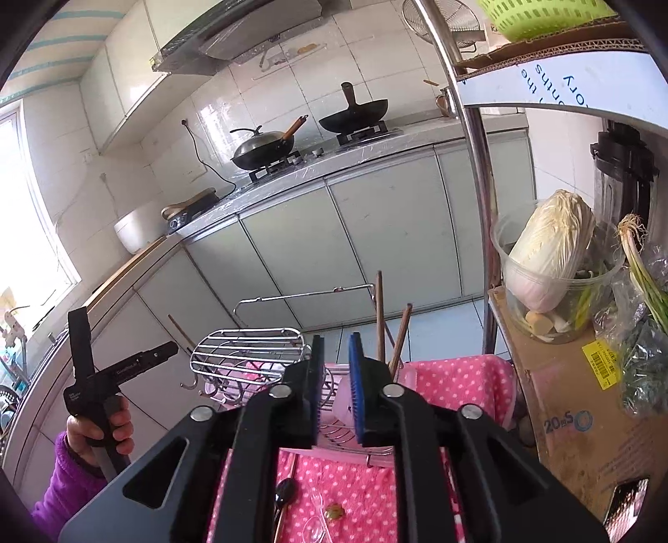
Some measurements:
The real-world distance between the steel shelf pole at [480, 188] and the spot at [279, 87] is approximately 1.28 meters.
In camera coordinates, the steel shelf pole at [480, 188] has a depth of 0.36 meters.
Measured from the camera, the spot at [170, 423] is 0.76 meters away.
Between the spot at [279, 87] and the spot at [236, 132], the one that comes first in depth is the spot at [279, 87].
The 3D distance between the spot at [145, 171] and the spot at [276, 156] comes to 1.19 meters.
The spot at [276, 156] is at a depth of 1.06 meters.
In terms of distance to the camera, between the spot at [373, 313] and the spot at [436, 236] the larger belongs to the spot at [373, 313].
